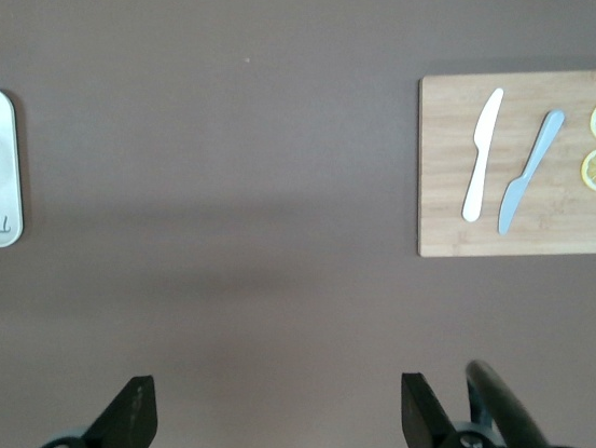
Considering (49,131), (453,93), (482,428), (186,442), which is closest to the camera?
(482,428)

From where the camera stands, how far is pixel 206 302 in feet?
1.979

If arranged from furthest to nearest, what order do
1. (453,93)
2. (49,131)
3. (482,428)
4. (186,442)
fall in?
(186,442) > (49,131) > (453,93) > (482,428)

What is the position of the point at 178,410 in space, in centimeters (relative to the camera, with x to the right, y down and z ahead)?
(-18.1, 28.3, 62.9)

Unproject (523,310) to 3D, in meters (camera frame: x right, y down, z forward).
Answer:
(0.319, 0.122, 0.581)

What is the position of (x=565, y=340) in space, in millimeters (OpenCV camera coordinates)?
(383, 167, 584)

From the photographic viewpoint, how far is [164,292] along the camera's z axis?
1.982ft

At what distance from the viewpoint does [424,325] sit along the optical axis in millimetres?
591

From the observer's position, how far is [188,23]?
0.551 meters

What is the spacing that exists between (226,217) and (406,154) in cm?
26.1

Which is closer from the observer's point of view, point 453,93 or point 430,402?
point 430,402

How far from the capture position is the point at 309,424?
622mm

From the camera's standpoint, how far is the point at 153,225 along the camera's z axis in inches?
23.30

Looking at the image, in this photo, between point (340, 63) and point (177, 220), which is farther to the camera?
point (177, 220)

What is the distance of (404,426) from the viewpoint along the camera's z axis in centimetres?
14.2

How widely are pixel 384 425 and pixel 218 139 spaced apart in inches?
18.95

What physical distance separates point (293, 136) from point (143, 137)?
0.206m

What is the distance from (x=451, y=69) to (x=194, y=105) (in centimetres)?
34.4

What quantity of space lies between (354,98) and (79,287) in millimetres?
475

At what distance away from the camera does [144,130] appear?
574mm

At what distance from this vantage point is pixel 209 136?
571 mm

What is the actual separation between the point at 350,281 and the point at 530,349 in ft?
0.915
